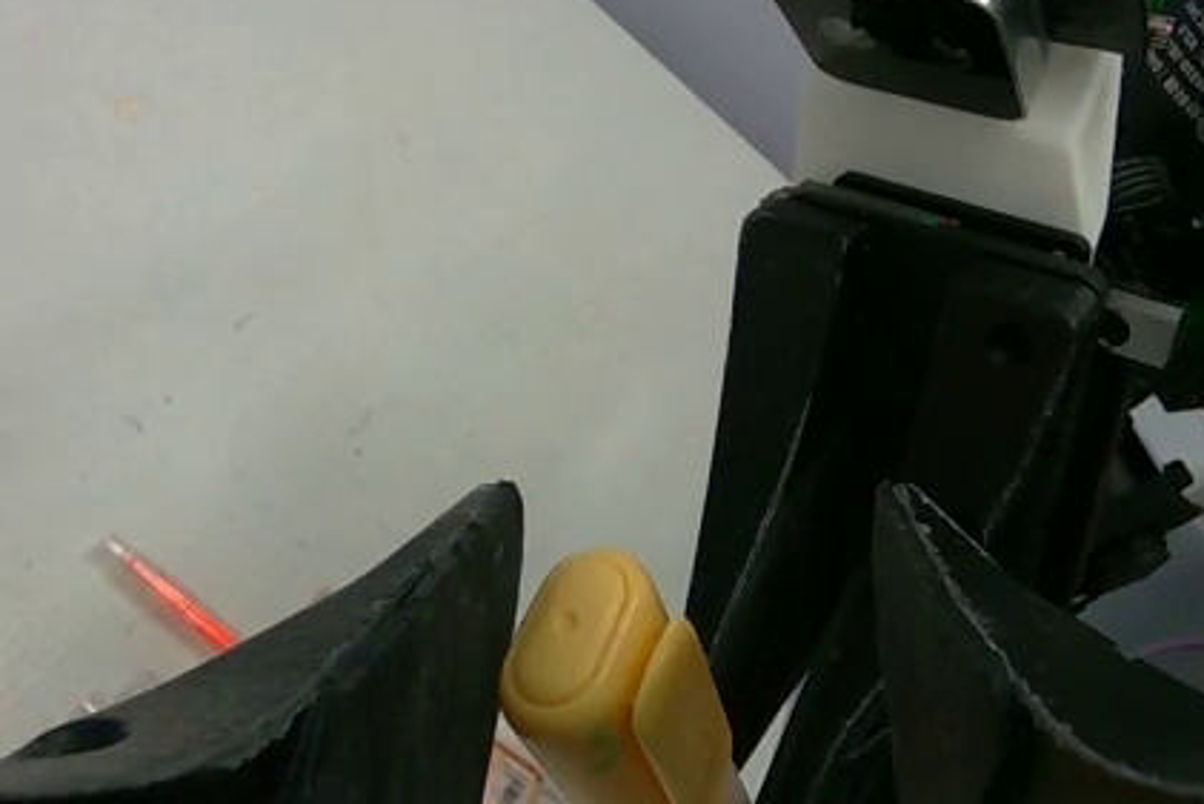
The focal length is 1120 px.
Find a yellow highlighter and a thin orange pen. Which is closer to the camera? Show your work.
Yellow highlighter: pixel (613, 702), depth ~ 12.1 cm
Thin orange pen: pixel (147, 573), depth ~ 34.0 cm
Comparison: 12.1 < 34.0
Closer to the camera: yellow highlighter
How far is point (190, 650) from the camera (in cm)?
33.9
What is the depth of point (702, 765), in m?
0.15
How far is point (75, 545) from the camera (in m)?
0.34
